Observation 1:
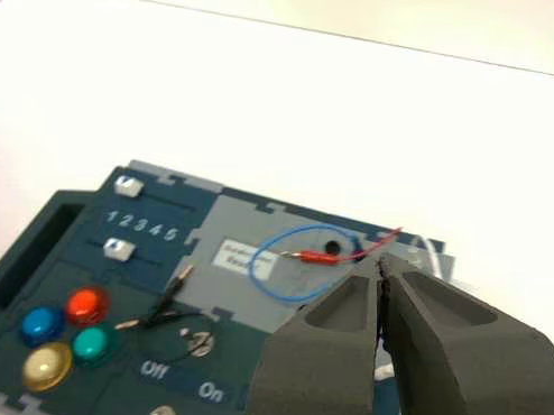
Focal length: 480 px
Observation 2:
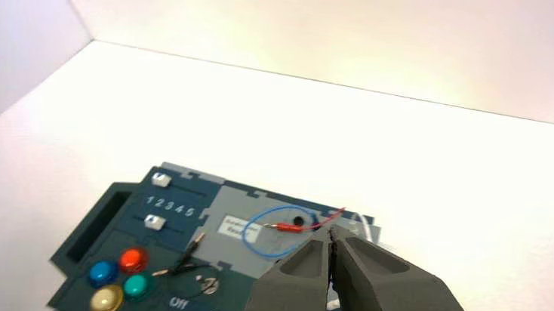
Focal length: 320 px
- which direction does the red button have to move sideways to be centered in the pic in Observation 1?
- right
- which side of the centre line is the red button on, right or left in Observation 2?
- left
